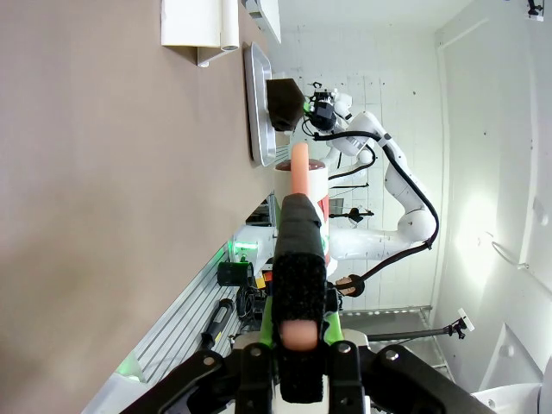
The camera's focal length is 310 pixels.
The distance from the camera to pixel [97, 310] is 24 cm.
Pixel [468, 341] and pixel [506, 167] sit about 188 cm from each other.
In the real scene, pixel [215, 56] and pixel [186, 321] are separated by 60 cm, point to point.
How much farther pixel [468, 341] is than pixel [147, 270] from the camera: 239 cm.
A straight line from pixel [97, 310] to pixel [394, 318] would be 456 cm long.
